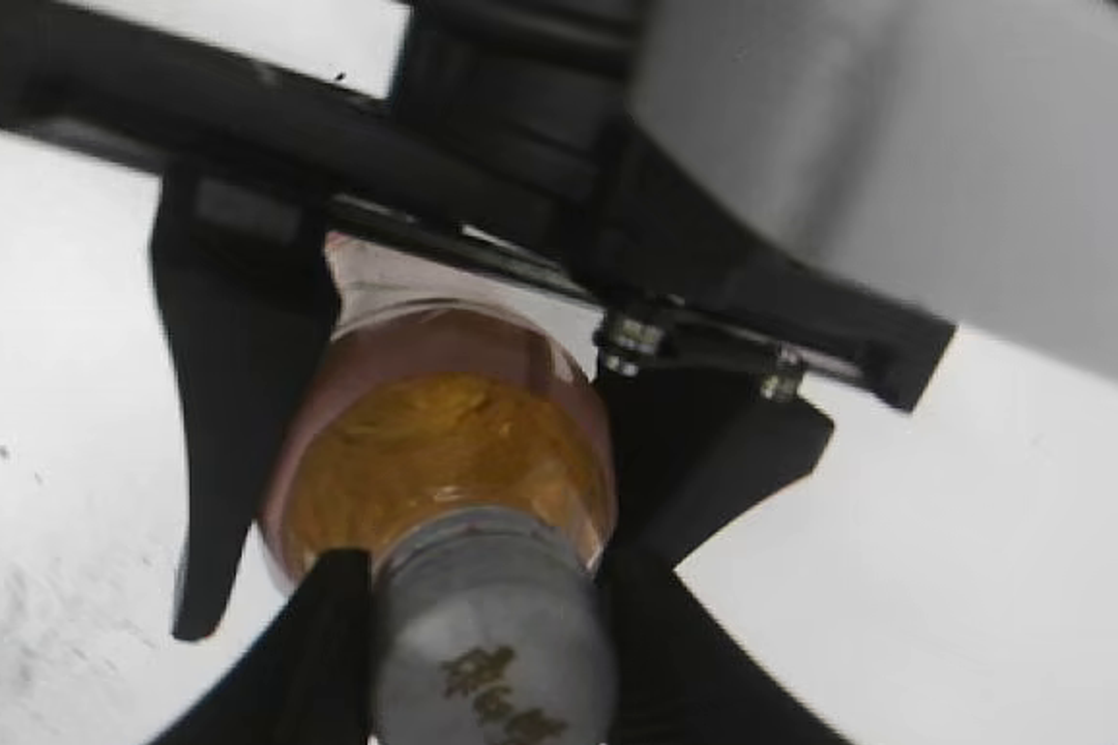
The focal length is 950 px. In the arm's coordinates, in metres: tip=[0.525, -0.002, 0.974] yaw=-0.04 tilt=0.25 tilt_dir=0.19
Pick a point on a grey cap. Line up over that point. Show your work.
Grey cap: pixel (490, 678)
Going straight down, the gripper lands at: (494, 627)
Gap right in the picture ~ -0.005 m
Gap up in the picture ~ 0.008 m, ignoring height (the point only appears below the landing spot because of the viewpoint)
Picture right, in the arm's axes = (cos(yaw), sin(yaw)) = (cos(-0.04), sin(-0.04)) = (0.999, -0.040)
Picture up, in the arm's axes = (-sin(yaw), cos(yaw)) = (0.040, 0.999)
Move = gap right * picture right + gap up * picture up = -0.005 * (0.999, -0.040) + 0.008 * (0.040, 0.999) = (-0.005, 0.008) m
Goal = tip + move = (0.525, -0.002) + (-0.005, 0.008) = (0.520, 0.006) m
Length of the move = sqrt((-0.005)**2 + 0.008**2) = 0.009 m
Lined up before the move (within 0.02 m)? 0.009 < 0.02, so yes
